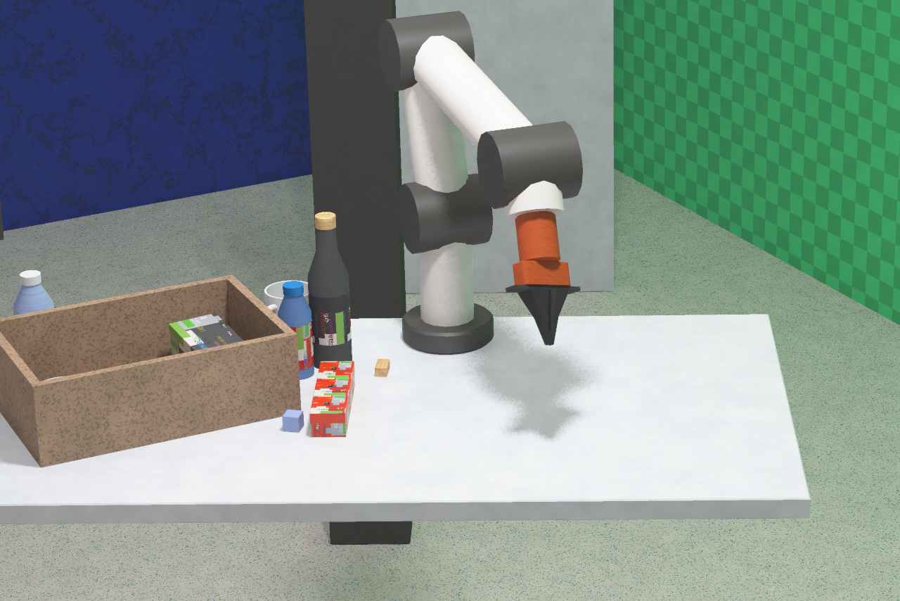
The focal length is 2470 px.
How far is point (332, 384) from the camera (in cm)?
348.8
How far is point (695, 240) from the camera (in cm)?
678.0
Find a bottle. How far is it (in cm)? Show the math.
Pixel: (299, 324)
Endpoints: (285, 282), (312, 374)
Span in the image = √((312 − 285)² + (374 − 282)²) = 96 px
Real span ≈ 14.7 cm
Depth = focal length × real span ÷ span in the image = 2470 × 14.7 ÷ 96 = 378.2 cm
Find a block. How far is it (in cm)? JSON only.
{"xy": [382, 367], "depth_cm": 359.6}
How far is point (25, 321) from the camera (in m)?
3.536
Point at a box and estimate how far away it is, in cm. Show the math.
Pixel: (332, 399)
Endpoints: (314, 395), (352, 402)
Span in the image = √((352 − 314)² + (402 − 395)²) = 39 px
Real span ≈ 5.7 cm
Depth = focal length × real span ÷ span in the image = 2470 × 5.7 ÷ 39 = 361.0 cm
